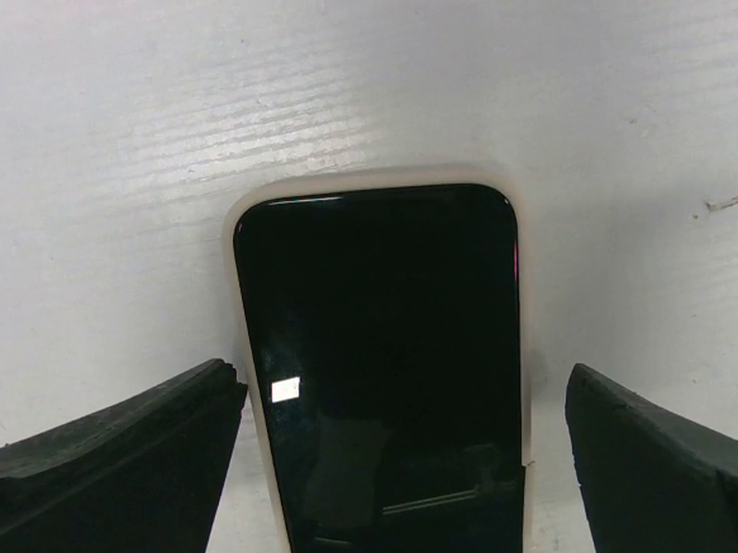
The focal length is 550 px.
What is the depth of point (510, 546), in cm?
16.4
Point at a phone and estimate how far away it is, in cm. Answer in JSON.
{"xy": [377, 253], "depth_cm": 13.4}
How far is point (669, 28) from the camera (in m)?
0.129
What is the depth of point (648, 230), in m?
0.145
